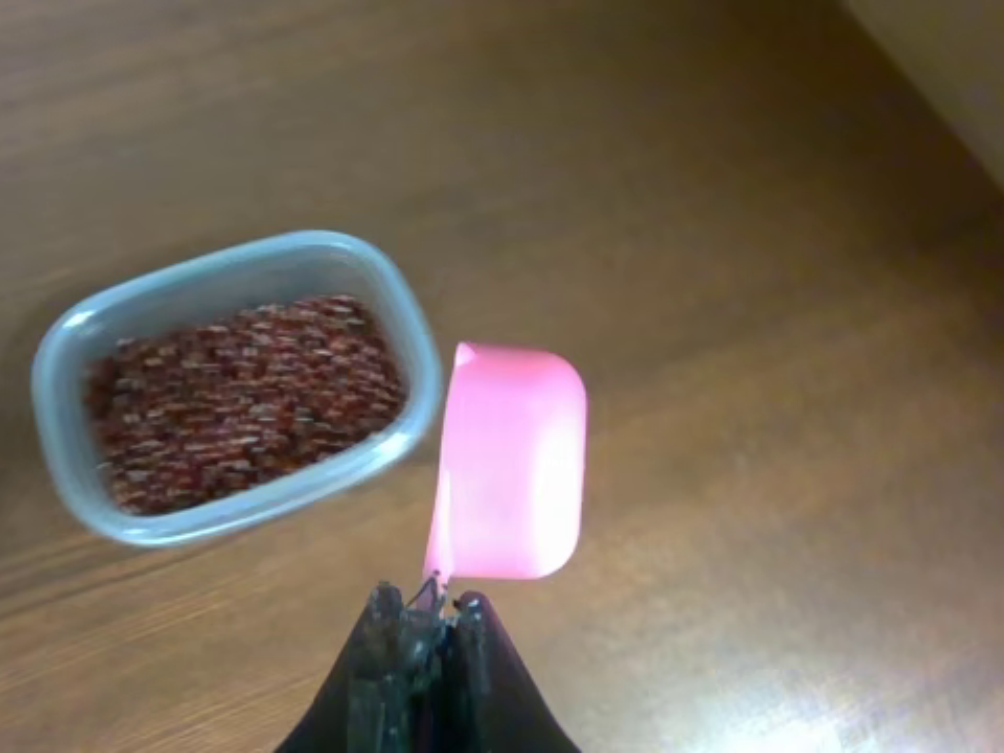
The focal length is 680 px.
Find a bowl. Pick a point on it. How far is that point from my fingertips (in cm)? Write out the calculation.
Where the fingertips would meet: pixel (440, 624), depth ≈ 9.5 cm
Bowl: pixel (287, 268), depth ≈ 32.2 cm
Forward = object depth - fingertip depth = 32.2 - 9.5 = 22.7 cm
Right of the fingertips ≈ -7.3 cm
Down from the fingertips ≈ -8.5 cm
Total distance = √(forward² + right² + down²) = √(22.7² + (-7.3)² + (-8.5)²) = 25.3 cm
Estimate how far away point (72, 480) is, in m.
0.265
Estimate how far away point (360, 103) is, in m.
0.446
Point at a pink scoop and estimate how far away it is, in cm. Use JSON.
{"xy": [505, 526], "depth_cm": 10.1}
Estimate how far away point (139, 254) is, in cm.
39.1
